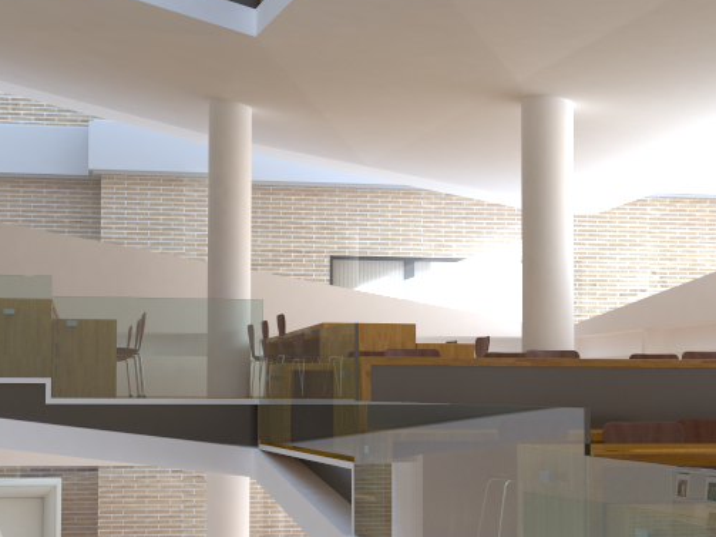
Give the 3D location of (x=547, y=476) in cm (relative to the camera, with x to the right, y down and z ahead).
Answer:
(71, 78, 477)

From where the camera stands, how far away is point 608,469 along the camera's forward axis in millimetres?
4313

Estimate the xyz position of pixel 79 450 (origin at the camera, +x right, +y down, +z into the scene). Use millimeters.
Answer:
(-2099, 1370, 9342)

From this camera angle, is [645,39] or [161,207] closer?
[645,39]

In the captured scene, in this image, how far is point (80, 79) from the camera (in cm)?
1301

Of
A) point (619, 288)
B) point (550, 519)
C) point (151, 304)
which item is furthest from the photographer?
point (619, 288)

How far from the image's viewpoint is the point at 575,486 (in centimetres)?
454

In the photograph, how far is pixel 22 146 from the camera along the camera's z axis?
14.1 meters

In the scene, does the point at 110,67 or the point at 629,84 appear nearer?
the point at 629,84

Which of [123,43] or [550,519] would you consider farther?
[123,43]

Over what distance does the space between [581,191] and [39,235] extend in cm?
605

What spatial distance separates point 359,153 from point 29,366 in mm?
5642

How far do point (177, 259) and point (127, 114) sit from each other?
5.83ft

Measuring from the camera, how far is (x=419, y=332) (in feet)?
47.8

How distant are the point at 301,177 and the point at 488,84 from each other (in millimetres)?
4543

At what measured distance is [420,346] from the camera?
10148 mm

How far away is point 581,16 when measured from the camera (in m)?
8.44

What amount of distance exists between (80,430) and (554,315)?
395 cm

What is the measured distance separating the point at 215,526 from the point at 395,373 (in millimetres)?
5400

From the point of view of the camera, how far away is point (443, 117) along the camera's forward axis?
1185cm

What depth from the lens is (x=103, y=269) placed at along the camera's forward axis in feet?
45.6

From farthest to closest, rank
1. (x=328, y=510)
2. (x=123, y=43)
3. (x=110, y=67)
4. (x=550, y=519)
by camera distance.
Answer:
(x=110, y=67) > (x=123, y=43) > (x=328, y=510) > (x=550, y=519)

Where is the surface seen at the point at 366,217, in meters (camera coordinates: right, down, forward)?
(0.09, -0.59, 14.83)
